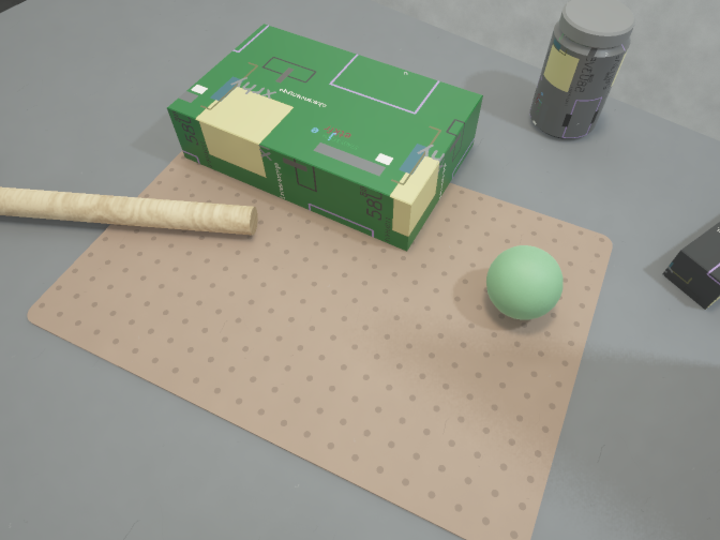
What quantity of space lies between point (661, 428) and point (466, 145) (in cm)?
28.7

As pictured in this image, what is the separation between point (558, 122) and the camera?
53.4 cm

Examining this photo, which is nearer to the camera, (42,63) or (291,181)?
(291,181)

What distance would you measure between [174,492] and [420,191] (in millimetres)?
275

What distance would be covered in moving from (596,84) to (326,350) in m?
0.339

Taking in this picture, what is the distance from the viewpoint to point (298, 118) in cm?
48.1

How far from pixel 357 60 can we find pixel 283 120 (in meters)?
0.107

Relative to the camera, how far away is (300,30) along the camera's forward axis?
66.7cm

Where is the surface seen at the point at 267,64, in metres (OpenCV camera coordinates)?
(-0.087, -0.194, 0.525)

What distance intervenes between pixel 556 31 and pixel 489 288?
0.252 metres

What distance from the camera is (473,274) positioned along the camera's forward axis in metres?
0.459

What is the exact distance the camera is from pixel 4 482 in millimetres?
373

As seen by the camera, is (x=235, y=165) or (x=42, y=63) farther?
(x=42, y=63)

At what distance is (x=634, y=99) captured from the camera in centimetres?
82.0

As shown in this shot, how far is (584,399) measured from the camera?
39.8 centimetres

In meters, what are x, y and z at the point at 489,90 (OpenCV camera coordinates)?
(0.141, -0.196, 0.599)

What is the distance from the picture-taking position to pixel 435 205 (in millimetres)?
500

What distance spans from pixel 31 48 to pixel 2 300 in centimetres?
35.5

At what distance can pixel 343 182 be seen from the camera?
1.459 ft

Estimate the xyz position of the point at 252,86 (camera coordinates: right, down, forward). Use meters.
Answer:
(-0.098, -0.168, 0.507)
